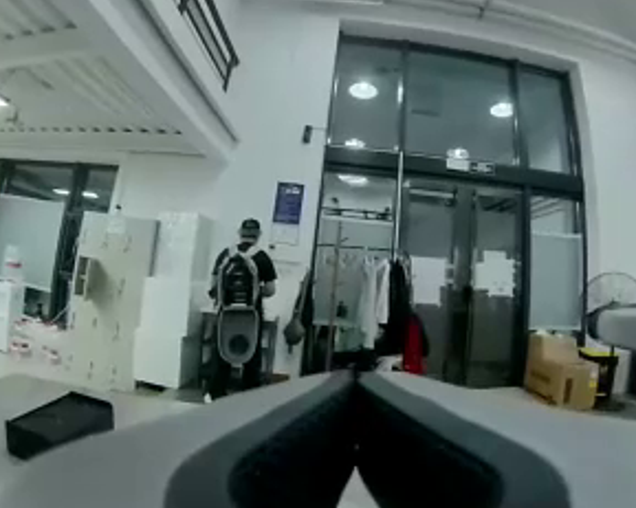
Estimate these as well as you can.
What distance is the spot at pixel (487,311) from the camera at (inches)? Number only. 145.0
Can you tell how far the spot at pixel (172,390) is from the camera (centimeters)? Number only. 295.4
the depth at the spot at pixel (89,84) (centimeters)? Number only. 252.9
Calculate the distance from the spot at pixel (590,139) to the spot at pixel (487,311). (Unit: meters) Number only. 2.753
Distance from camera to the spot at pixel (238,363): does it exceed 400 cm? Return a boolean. false
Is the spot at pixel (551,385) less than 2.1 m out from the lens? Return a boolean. false
